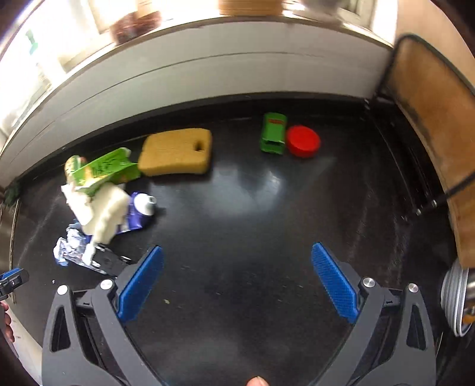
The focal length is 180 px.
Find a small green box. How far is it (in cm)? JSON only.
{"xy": [273, 133], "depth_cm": 24.3}
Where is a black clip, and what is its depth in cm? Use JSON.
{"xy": [109, 261], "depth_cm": 19.9}
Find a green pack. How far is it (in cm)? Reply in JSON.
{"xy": [104, 171], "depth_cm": 20.0}
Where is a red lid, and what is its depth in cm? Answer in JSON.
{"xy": [303, 140], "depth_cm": 24.8}
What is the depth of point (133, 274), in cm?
7.4
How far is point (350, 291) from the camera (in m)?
0.062
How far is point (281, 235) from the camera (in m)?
0.210
